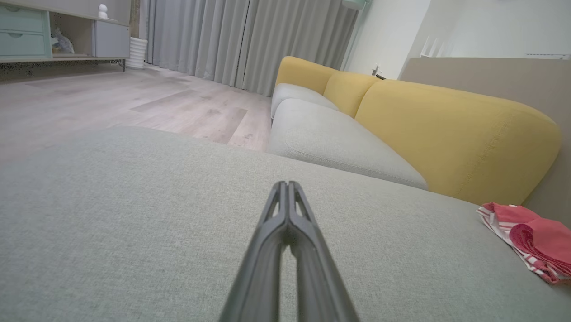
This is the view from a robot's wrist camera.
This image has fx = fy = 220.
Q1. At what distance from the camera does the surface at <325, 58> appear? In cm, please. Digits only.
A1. 346.1

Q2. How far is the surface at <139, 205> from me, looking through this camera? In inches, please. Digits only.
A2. 9.5

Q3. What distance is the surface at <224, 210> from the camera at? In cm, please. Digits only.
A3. 26.9

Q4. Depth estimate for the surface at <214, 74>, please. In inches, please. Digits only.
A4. 137.4

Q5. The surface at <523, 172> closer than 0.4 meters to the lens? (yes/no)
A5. no

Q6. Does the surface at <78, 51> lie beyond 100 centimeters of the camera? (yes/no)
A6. yes

